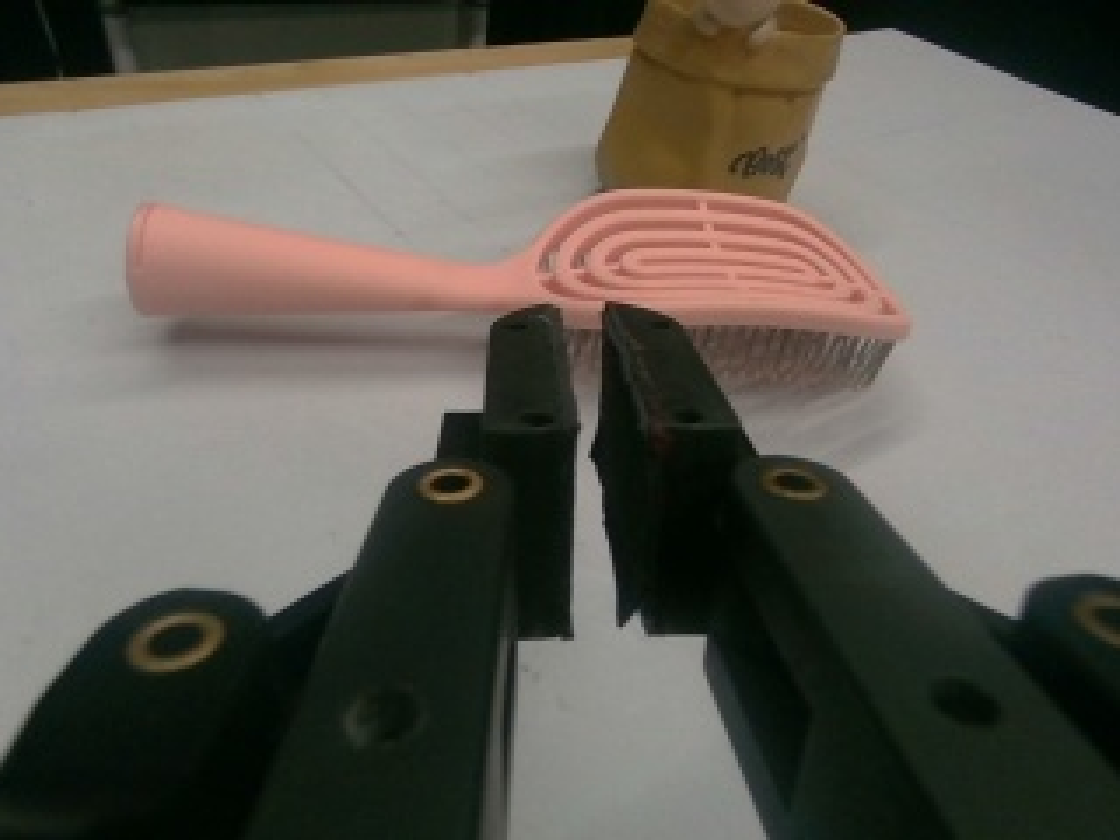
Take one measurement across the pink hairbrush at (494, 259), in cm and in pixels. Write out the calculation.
Physical span ≈ 21.3 cm
Edges: (136, 219), (897, 306)
Span in pixels = √((897 - 136)² + (306 - 219)²) = 766 px
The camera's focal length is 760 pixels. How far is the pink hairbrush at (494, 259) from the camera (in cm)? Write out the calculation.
Depth = focal length · physical span / span in pixels = 760 · 21.3 / 766 = 21.1 cm
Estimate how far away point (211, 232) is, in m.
0.202
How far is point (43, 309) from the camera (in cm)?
22.1
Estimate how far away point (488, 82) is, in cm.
41.9
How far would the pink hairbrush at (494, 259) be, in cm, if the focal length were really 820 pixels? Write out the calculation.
Depth = focal length · physical span / span in pixels = 820 · 21.3 / 766 = 22.8 cm
